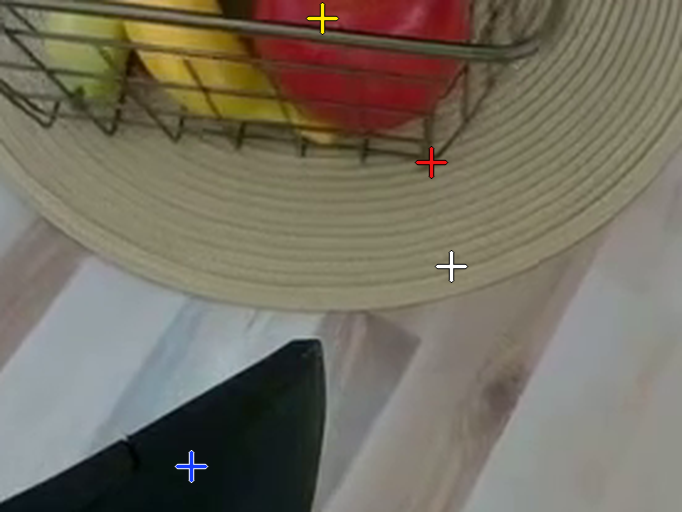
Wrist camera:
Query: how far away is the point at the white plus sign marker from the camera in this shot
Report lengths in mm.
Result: About 319 mm.
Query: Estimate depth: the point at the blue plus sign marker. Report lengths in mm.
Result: About 73 mm.
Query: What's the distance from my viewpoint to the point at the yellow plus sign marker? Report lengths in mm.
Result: About 290 mm.
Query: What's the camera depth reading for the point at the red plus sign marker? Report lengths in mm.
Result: About 334 mm.
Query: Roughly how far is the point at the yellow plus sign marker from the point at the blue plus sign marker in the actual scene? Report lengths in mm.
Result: About 241 mm.
